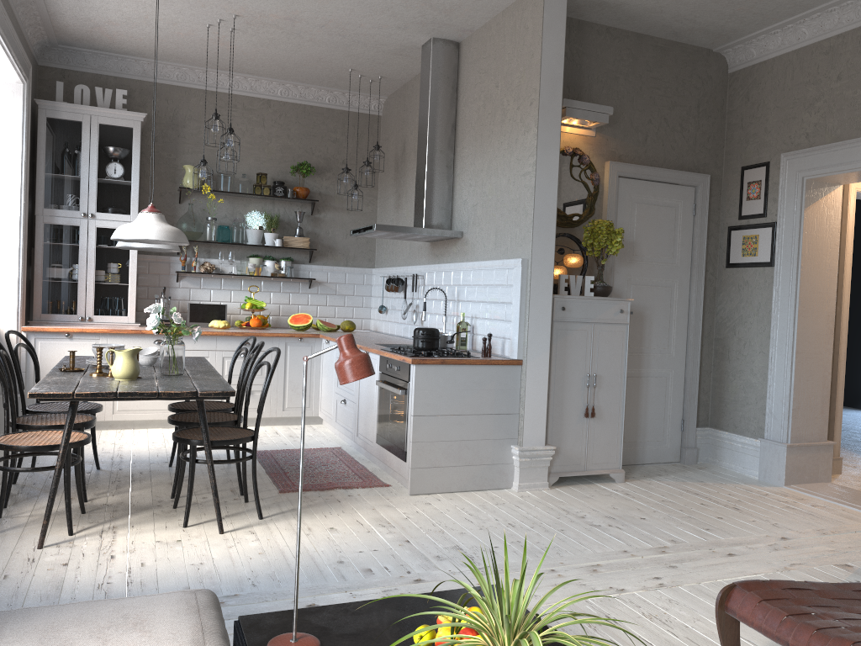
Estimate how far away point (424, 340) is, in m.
4.80
